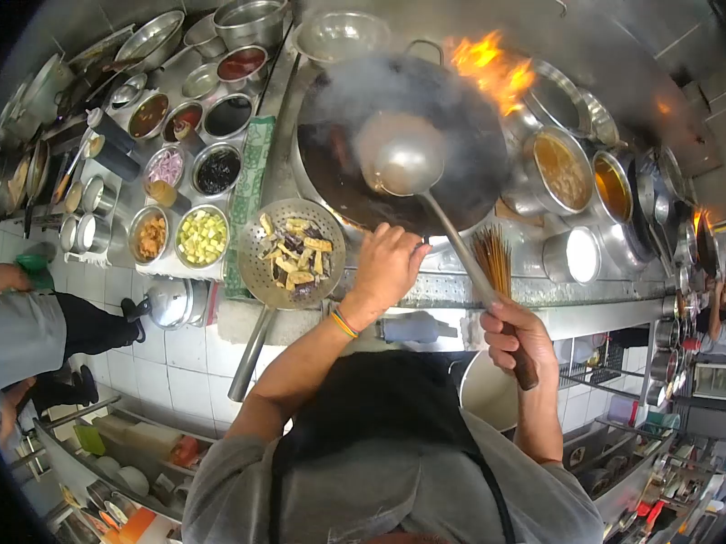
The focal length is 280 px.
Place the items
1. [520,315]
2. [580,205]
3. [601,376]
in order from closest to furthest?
[520,315], [580,205], [601,376]

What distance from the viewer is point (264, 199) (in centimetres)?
65.6

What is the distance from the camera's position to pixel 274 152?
657mm

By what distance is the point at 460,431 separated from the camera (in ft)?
0.902

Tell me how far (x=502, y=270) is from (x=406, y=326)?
0.926 feet

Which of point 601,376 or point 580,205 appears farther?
point 601,376

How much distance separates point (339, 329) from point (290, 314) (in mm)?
211

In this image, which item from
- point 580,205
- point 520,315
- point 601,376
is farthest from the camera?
point 601,376

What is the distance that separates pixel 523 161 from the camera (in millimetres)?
537

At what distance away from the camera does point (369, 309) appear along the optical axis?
387mm

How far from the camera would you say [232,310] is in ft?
1.837

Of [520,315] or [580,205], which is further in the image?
[580,205]

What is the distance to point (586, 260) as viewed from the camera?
1.974ft

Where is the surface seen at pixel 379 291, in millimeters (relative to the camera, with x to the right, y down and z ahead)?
(23, 27, 384)

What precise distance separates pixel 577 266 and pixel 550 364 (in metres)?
0.467

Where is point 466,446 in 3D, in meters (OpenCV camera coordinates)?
(0.107, 0.190, 0.243)

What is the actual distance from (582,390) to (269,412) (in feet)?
6.809

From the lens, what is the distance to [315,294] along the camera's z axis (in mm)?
583

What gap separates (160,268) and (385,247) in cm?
62.4

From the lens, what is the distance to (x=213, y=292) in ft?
3.358

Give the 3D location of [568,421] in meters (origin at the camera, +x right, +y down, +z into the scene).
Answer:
(1.435, 1.099, 1.383)

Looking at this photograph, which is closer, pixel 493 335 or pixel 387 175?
pixel 493 335

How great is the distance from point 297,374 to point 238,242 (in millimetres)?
331
